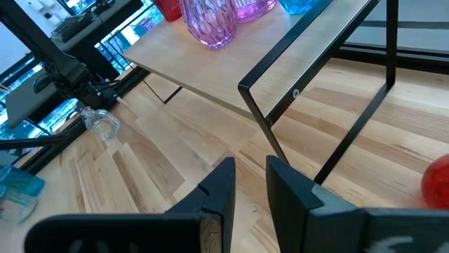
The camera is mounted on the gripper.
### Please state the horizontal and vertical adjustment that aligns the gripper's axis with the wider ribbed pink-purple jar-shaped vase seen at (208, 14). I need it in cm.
Left 3.3 cm and up 8.3 cm.

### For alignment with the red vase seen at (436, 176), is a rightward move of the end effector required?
Yes.

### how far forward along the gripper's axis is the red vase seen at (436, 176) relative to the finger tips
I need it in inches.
2.8 in.

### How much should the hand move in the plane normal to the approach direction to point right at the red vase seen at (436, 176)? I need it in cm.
Right 16.8 cm and down 5.3 cm.

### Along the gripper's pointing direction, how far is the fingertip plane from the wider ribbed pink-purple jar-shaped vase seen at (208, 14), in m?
0.170 m.

